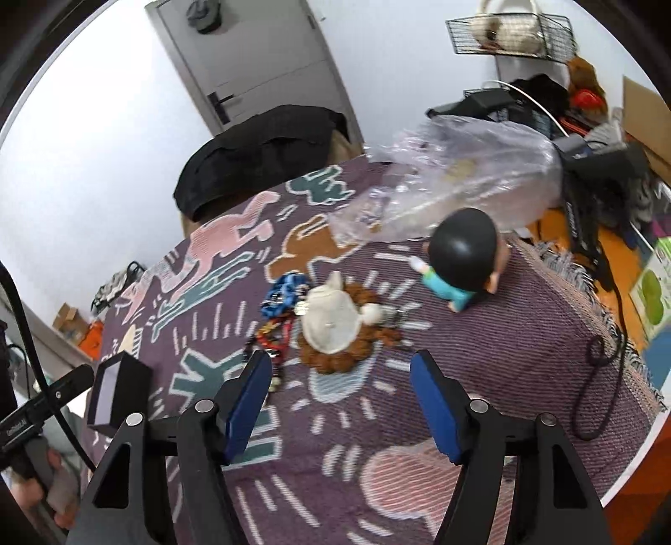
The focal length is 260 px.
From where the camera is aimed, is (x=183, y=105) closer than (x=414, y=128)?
No

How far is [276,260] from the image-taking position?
350 mm

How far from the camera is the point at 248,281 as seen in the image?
343 millimetres

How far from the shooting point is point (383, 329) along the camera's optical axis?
0.21 meters

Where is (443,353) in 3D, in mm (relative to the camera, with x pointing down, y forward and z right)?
(52, 192, 84)

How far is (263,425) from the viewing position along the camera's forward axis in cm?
20.3

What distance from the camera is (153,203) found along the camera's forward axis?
4.373 ft

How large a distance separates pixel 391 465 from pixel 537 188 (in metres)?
0.25

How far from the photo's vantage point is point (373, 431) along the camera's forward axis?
0.17 meters

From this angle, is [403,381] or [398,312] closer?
[403,381]

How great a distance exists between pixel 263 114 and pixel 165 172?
1161mm

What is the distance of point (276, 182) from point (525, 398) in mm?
622

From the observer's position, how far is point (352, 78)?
1.13m

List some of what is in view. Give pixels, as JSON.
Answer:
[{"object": "dark bead string", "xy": [268, 344]}, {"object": "box", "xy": [119, 394]}, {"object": "brown bead ring", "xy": [331, 360]}]

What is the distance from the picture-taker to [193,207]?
552 mm

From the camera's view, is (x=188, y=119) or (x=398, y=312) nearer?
(x=398, y=312)

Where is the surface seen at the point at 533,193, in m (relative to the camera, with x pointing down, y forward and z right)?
(-0.084, 0.171, 0.172)

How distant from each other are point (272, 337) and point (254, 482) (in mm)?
149
